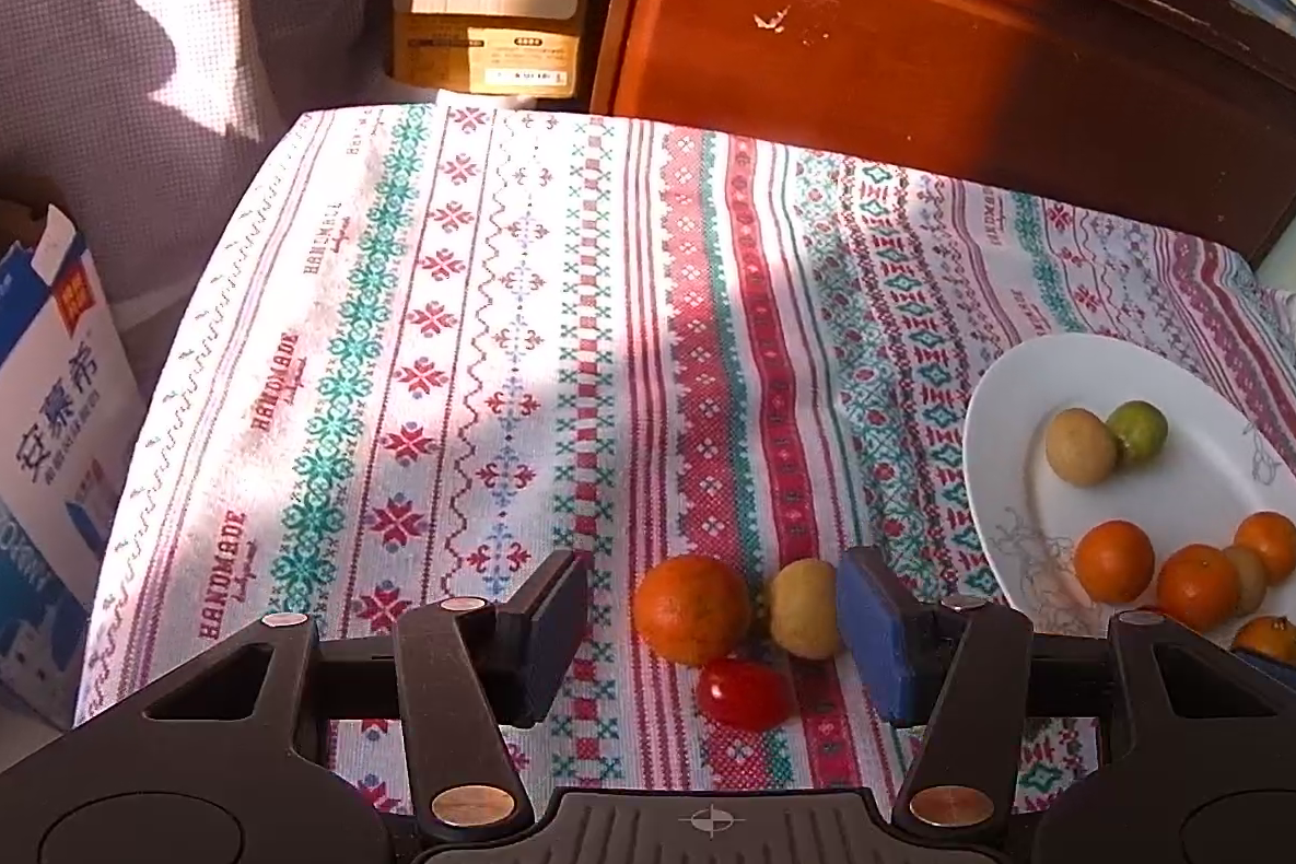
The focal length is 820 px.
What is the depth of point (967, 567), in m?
0.267
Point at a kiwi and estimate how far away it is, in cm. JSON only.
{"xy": [806, 607], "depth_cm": 22.0}
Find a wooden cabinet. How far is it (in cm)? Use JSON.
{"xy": [932, 22], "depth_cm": 35.8}
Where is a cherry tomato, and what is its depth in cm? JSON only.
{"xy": [740, 691], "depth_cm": 20.7}
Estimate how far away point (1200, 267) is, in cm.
44.9
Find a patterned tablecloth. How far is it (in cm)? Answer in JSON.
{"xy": [516, 317], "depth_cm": 29.4}
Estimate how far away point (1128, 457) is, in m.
0.300
